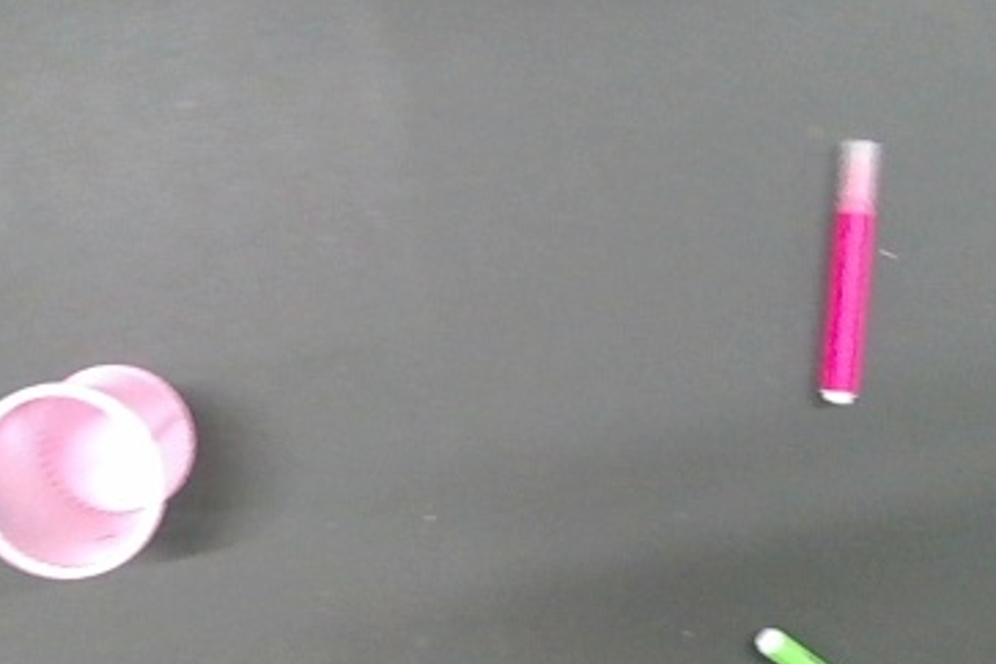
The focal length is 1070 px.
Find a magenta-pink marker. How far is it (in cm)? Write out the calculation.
Pixel: (860, 157)
Edges: (840, 404), (861, 142)
Span in pixels = sqrt((861 - 840)^2 + (404 - 142)^2) = 263 px
Physical span: about 13.4 cm
Depth = focal length * physical span / span in pixels = 1070 * 13.4 / 263 = 54.5 cm
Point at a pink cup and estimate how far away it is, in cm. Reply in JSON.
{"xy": [75, 465], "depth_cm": 56.5}
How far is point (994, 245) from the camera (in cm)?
54.9
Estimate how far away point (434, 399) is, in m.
0.568
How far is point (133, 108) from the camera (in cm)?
53.8
